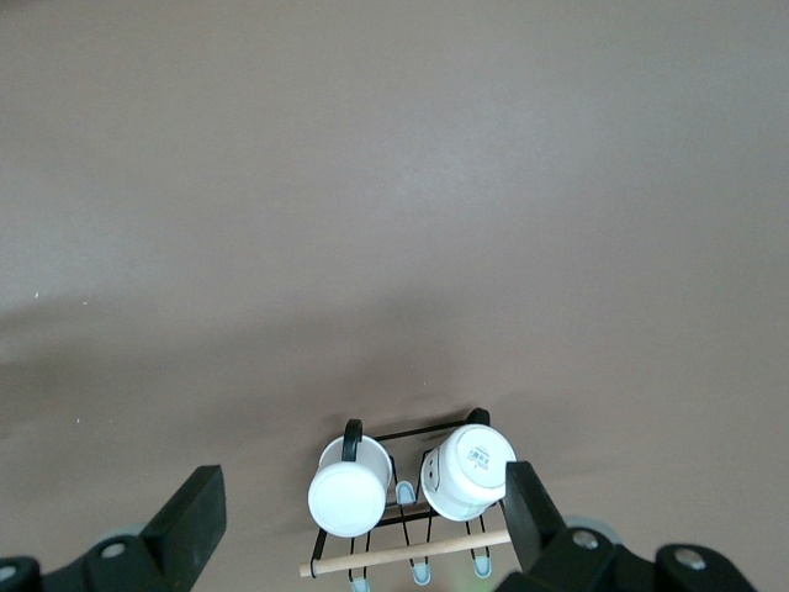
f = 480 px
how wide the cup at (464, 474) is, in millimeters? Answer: 81 mm
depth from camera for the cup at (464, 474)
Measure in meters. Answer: 0.517 m
